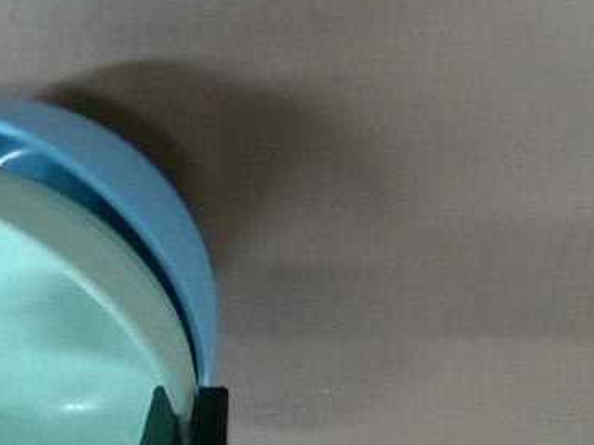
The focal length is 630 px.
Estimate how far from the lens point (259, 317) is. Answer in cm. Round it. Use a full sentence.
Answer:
From the lens, point (259, 317) is about 22 cm away.
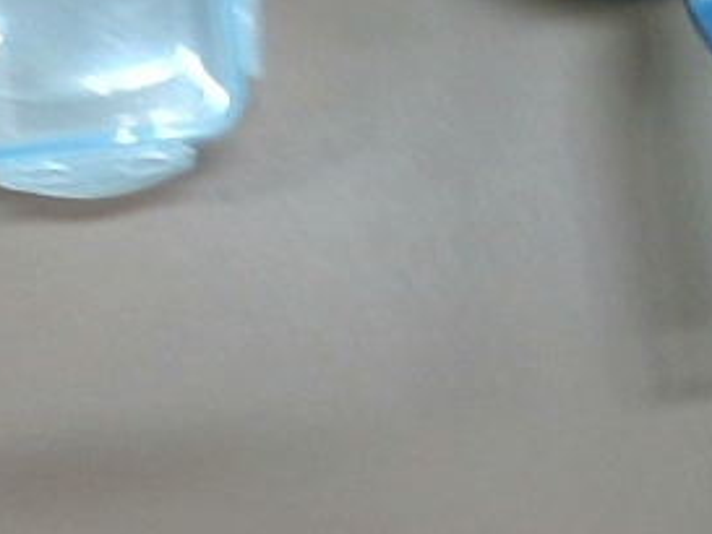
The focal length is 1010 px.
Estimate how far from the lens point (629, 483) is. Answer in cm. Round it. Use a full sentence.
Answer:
From the lens, point (629, 483) is about 50 cm away.
